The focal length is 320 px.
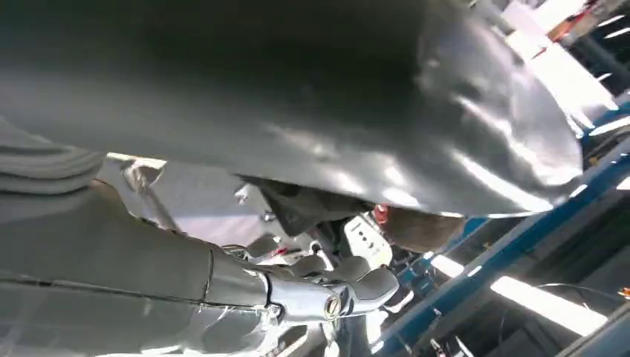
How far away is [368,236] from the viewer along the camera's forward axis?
201.4 centimetres

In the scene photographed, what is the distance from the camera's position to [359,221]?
6.535 ft
